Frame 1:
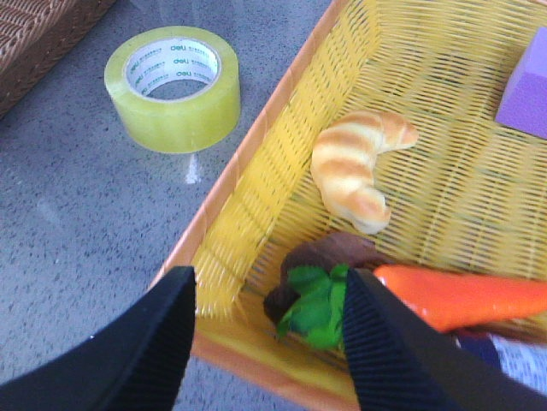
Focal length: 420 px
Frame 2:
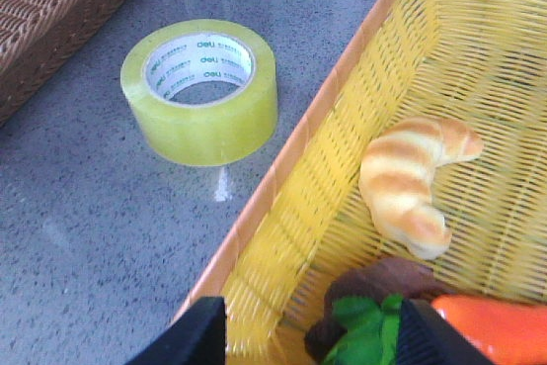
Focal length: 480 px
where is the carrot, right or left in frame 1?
Right

